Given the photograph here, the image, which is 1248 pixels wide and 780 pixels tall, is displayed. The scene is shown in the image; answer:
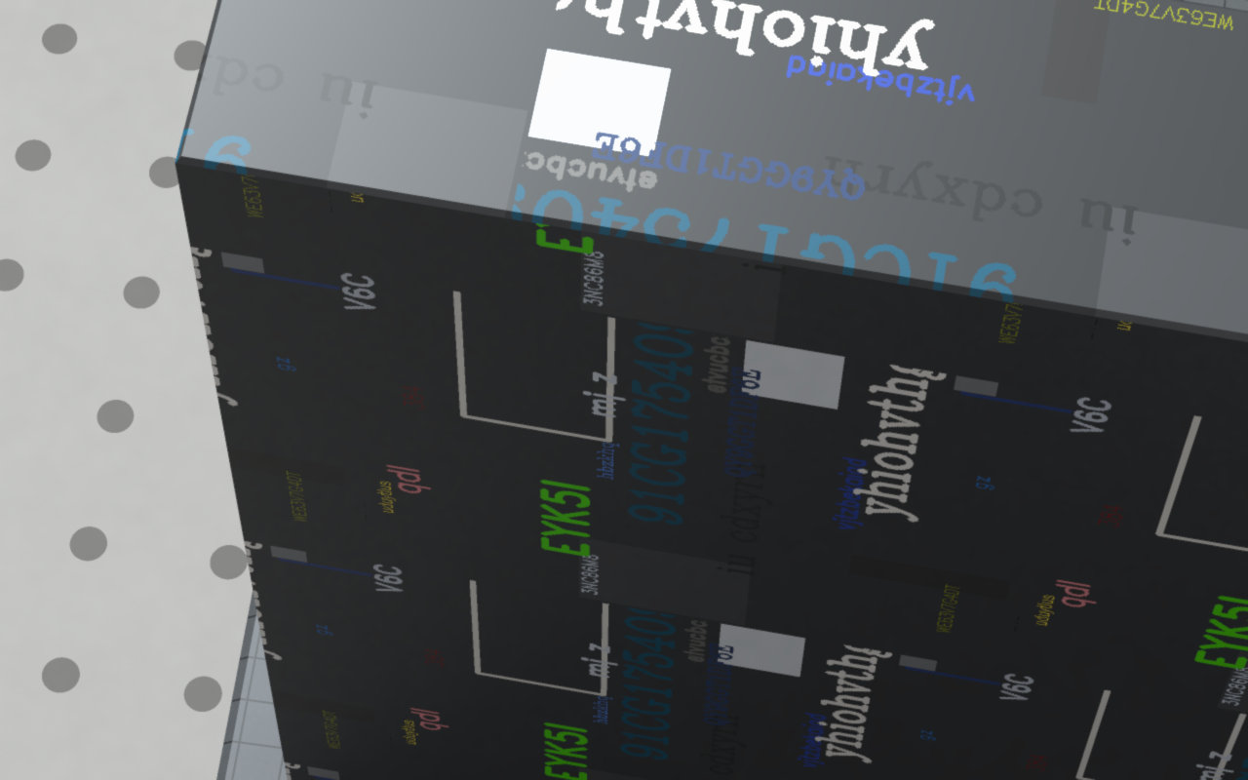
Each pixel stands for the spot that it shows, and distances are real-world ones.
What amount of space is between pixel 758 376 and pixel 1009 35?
0.061 metres

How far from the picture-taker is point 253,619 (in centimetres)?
83.0

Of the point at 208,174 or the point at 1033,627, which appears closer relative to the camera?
the point at 208,174

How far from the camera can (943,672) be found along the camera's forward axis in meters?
0.668

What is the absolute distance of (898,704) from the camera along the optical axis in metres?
0.684

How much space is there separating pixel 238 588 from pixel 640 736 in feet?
3.173

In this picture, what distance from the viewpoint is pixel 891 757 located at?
70.7 cm

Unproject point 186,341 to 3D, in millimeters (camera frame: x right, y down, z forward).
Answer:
(-185, -20, 1722)

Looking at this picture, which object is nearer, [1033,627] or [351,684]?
[1033,627]

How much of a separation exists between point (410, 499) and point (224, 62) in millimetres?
106

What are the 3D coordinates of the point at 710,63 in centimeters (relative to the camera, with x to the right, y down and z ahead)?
(1.2, -4.5, 56.1)

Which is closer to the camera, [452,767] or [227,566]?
[452,767]

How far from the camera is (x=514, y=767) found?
0.747 m

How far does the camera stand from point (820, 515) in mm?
621

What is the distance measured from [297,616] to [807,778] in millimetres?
97

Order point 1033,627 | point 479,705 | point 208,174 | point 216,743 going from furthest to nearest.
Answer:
point 216,743
point 479,705
point 1033,627
point 208,174

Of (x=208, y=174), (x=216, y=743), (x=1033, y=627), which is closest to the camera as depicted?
(x=208, y=174)

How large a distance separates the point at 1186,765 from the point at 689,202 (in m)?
0.182

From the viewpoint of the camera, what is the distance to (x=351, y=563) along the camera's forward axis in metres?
0.672

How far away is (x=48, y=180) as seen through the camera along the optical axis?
1.754 meters

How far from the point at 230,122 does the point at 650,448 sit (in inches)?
3.59

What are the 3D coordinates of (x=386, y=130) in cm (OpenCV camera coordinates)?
(-3.2, -3.6, 55.6)

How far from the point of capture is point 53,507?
66.47 inches
